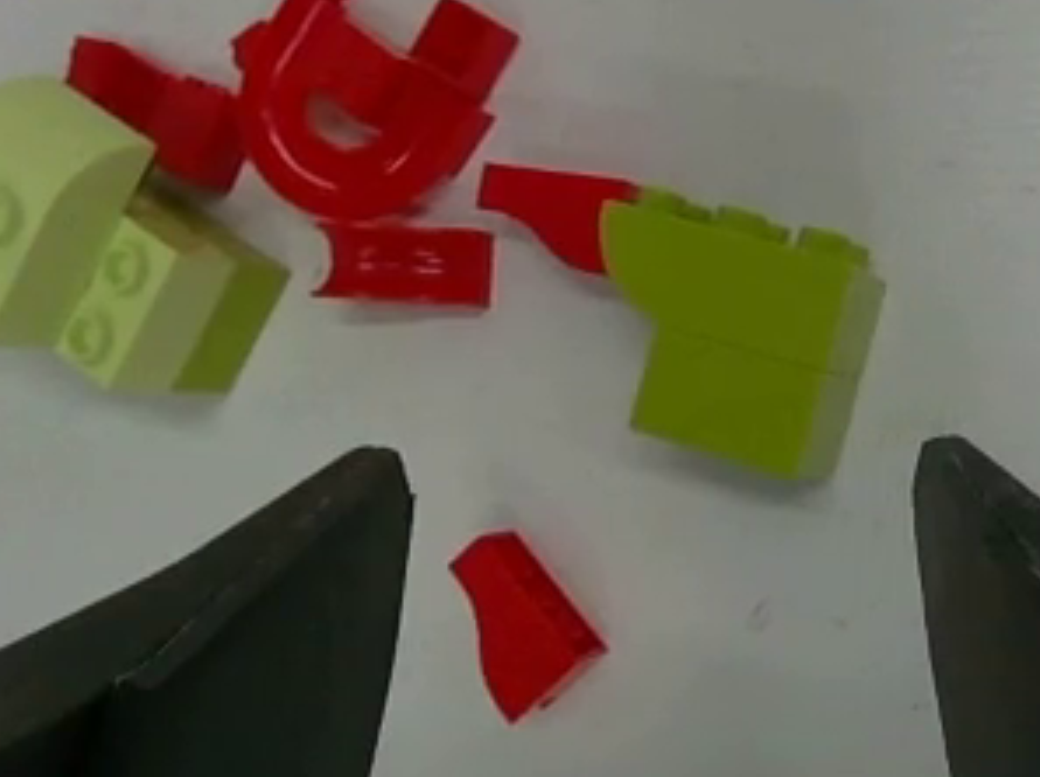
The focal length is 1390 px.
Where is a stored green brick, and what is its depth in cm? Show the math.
Location: (726, 404)
Edge pixels: (729, 460), (756, 355)
Size in pixels = √((756 − 729)² + (460 − 355)²) = 108 px
Real size ≈ 1.9 cm
Distance = focal length × real size ÷ size in pixels = 1390 × 1.9 ÷ 108 = 24.5 cm
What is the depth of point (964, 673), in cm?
12.1
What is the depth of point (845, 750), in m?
0.260
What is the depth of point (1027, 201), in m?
0.258
